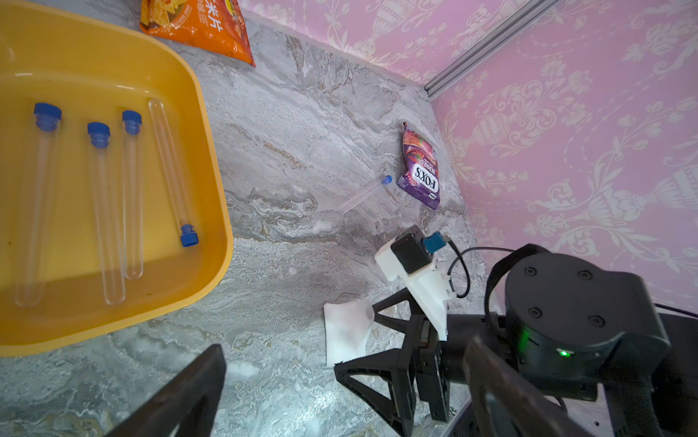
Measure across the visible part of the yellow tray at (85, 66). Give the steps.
Physical size: about 24.4 cm
Edge pixels: (116, 26), (116, 329)
Size in the image = 329 - 26 = 303 px
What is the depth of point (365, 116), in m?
0.532
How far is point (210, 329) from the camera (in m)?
0.255
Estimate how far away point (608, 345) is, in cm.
13.2
